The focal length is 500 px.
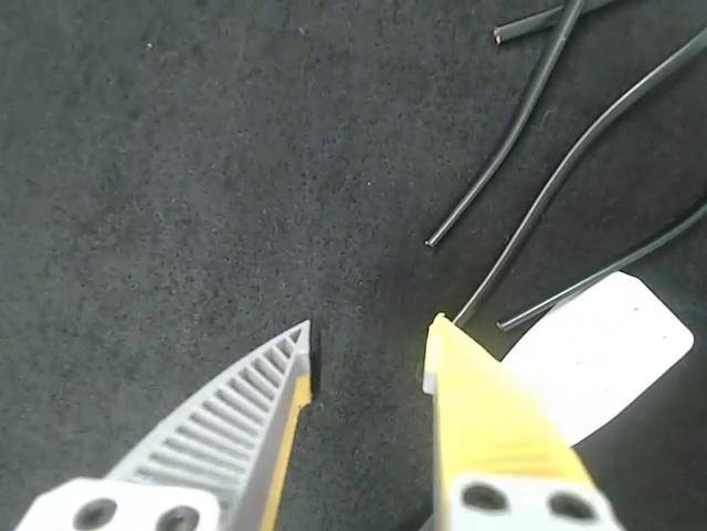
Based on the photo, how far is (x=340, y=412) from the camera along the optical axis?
16.4 centimetres

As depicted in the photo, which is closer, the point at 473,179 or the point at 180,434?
the point at 180,434

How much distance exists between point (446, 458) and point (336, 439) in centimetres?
8.8

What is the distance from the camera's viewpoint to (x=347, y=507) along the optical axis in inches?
6.68

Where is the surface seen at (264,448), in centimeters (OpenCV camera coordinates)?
(-1.4, 3.4, 9.0)

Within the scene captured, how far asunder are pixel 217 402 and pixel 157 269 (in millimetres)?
74

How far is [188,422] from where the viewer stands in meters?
0.092

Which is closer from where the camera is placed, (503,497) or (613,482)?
(503,497)

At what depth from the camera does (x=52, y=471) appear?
0.170 metres

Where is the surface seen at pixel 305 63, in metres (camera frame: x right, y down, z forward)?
(-0.011, -0.058, 0.148)

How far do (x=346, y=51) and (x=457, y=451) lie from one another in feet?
0.372

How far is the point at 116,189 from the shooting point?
15.5 cm

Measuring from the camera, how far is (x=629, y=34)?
145mm

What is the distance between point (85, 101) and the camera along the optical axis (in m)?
0.151

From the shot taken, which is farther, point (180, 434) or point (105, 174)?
point (105, 174)

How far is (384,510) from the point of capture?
0.169 metres

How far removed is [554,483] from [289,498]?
0.117 metres

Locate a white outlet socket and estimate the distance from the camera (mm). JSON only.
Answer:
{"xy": [602, 349], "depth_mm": 155}
